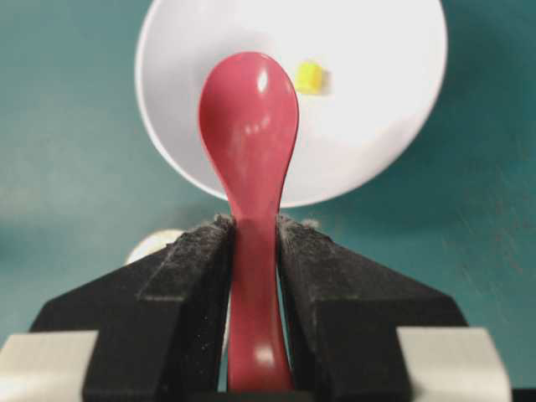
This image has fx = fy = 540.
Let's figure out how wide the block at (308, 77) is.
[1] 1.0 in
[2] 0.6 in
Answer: 2
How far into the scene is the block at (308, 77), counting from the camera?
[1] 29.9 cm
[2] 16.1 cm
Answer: 1
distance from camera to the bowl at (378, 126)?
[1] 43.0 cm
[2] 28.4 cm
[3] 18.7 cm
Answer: 2
